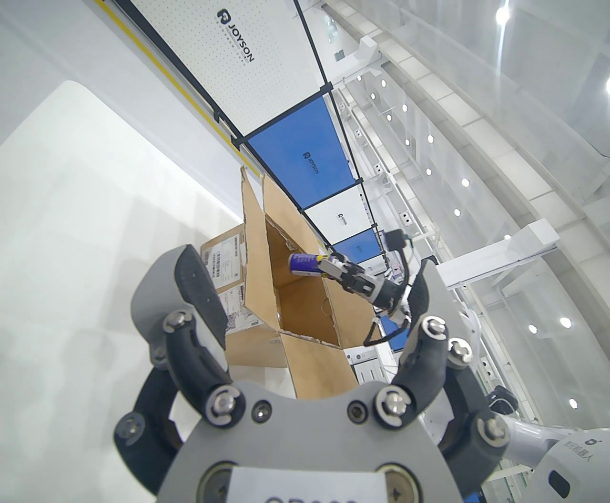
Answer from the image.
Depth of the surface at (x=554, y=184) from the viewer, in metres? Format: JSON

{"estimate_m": 3.83}

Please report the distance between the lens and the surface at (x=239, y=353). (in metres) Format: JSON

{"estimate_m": 0.38}

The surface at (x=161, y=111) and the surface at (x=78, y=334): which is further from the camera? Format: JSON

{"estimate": "surface at (x=161, y=111)"}

